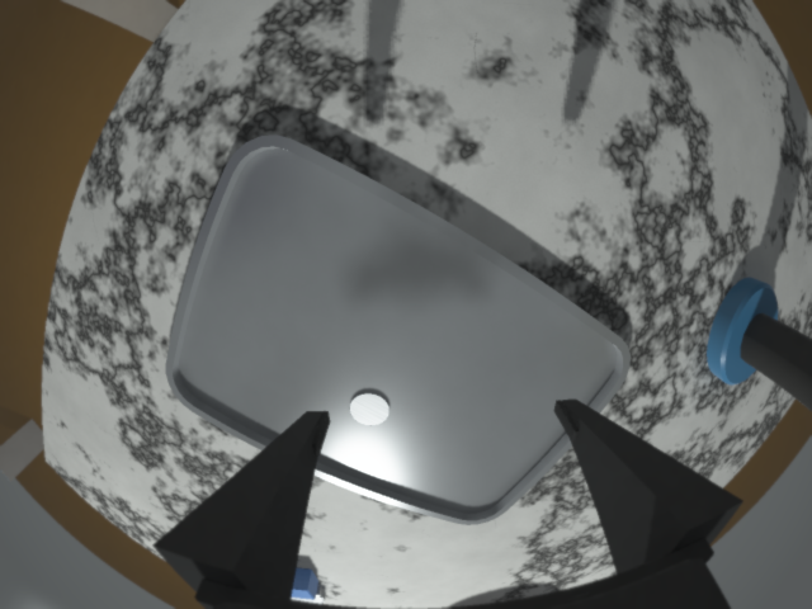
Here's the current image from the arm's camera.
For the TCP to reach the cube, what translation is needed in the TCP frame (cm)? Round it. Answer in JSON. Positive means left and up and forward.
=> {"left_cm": 11, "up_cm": -27, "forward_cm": 5}
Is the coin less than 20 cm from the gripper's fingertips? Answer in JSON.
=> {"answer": true}
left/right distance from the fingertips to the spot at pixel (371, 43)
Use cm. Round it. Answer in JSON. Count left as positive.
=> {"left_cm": 3}
